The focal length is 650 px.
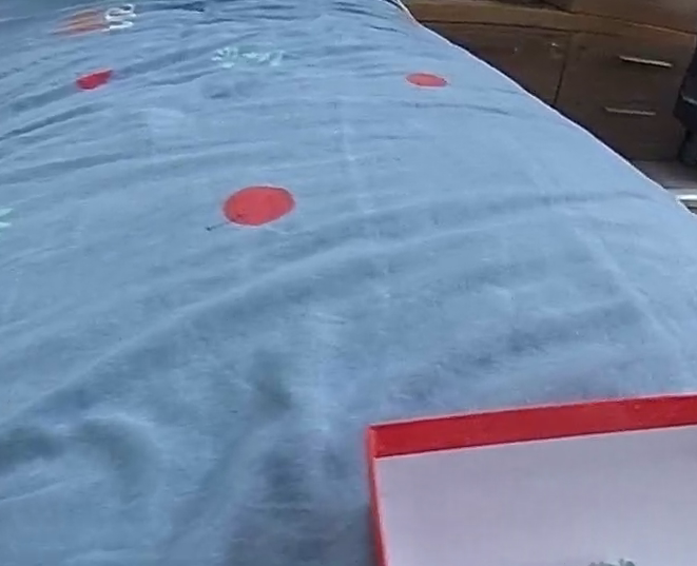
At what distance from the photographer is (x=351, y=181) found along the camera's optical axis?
0.43m

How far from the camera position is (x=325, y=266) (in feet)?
1.11

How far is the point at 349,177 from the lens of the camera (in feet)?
1.42

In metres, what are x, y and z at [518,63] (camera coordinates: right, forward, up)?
(0.375, 1.504, 0.555)

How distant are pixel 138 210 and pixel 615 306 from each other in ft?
0.96

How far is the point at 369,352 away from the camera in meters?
0.28

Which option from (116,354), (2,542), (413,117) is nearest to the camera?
(2,542)

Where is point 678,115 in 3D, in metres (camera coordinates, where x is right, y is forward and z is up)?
(0.774, 1.441, 0.463)

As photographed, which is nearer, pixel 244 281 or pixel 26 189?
pixel 244 281

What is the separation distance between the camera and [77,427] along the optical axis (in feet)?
0.83

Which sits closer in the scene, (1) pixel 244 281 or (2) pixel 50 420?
(2) pixel 50 420

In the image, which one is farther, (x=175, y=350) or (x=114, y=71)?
(x=114, y=71)

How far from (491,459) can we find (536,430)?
18mm

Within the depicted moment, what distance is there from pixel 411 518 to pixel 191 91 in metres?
0.50

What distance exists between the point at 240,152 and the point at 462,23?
112.1 centimetres

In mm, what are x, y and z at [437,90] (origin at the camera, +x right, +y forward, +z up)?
(76, 616, 191)

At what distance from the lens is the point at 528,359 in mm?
278

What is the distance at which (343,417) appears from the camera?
25.0 cm

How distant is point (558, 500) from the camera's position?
8.39 inches

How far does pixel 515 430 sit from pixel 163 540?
13.0cm

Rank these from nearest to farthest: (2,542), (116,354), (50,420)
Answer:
(2,542), (50,420), (116,354)

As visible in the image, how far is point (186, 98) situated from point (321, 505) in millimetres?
468

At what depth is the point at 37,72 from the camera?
713mm
